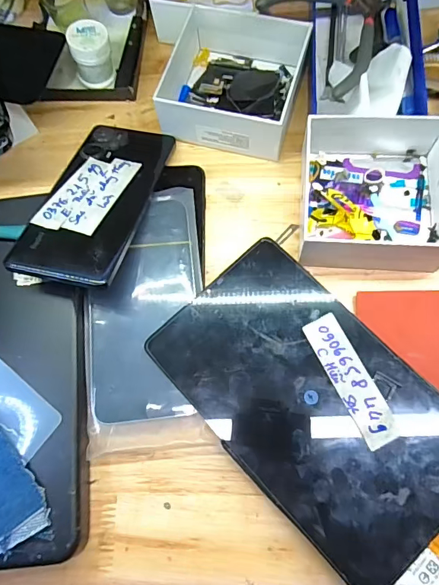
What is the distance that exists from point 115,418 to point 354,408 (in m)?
0.158

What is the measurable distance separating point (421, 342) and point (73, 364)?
242 mm

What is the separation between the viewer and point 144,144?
1.174 ft

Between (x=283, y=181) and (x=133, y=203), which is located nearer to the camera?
(x=133, y=203)

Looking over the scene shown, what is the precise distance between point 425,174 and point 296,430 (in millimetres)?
223

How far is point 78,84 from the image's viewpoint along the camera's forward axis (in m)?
0.386

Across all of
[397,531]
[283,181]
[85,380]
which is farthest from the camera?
[283,181]

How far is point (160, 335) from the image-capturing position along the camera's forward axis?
0.985ft

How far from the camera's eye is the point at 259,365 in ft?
0.954

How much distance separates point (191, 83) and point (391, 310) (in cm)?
25.6

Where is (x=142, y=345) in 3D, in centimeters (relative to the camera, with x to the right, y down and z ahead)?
(-5.4, 3.7, 29.9)

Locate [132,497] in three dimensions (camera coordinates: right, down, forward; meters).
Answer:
(-0.058, 0.137, 0.288)

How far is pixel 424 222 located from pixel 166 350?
21.5 centimetres

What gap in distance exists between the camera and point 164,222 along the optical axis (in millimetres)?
328

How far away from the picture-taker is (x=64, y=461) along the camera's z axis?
0.278 metres

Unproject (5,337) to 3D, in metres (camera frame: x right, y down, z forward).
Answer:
(-0.153, 0.032, 0.307)

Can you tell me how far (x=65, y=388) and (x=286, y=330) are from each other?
156 millimetres

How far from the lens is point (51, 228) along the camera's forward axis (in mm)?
302

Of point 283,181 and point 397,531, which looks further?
point 283,181

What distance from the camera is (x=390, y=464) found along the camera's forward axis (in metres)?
0.266

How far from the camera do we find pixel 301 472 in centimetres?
26.9

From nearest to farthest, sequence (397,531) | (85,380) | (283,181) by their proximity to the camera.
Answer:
(397,531) < (85,380) < (283,181)

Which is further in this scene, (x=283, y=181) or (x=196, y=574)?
(x=283, y=181)
